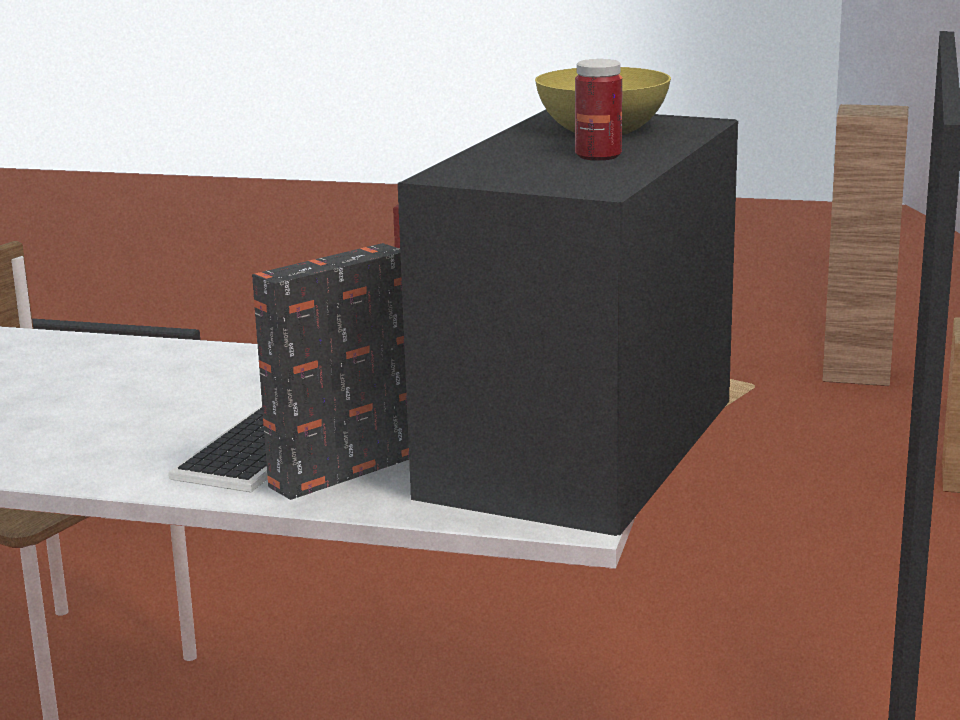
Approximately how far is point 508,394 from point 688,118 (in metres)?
0.552

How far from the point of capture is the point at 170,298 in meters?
5.676

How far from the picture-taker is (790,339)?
5116 millimetres

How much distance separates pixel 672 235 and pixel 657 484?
335 mm

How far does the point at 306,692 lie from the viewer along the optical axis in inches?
126.60

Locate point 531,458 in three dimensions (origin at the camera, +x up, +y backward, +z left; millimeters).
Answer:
(-125, -2024, -65)

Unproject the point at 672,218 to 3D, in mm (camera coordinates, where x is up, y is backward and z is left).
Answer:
(181, -2047, -246)

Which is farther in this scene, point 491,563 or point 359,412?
point 491,563

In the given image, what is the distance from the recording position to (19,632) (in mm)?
3470

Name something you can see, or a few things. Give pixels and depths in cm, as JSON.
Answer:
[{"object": "jar", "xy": [598, 109], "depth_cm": 203.3}]

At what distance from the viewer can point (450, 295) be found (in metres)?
1.996

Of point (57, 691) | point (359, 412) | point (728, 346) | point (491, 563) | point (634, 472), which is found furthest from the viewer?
point (491, 563)

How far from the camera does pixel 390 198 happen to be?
22.755ft

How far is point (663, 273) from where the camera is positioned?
2041 millimetres

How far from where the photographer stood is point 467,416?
2.044 meters

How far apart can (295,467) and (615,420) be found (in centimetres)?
44.9

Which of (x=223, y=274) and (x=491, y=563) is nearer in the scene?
(x=491, y=563)

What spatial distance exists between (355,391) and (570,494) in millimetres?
338
